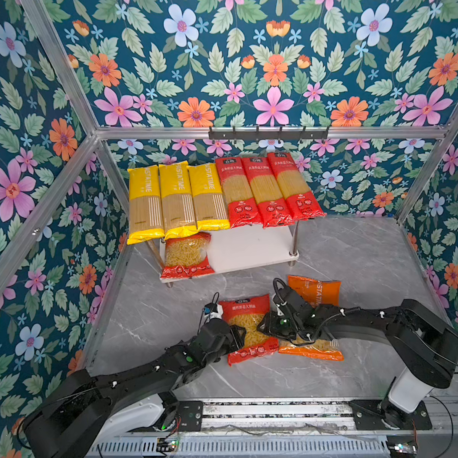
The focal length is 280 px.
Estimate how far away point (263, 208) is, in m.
0.737
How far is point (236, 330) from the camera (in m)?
0.791
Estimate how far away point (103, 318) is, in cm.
98.8
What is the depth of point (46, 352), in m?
0.775
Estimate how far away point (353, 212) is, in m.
1.256
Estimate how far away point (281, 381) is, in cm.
82.0
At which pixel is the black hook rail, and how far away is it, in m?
(233, 135), 0.936 m
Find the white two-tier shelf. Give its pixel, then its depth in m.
(231, 250), 1.024 m
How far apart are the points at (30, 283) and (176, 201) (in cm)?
42.6
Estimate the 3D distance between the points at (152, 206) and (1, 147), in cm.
34.3
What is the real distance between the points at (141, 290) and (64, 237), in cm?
30.2
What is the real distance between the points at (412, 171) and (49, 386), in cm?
140.2
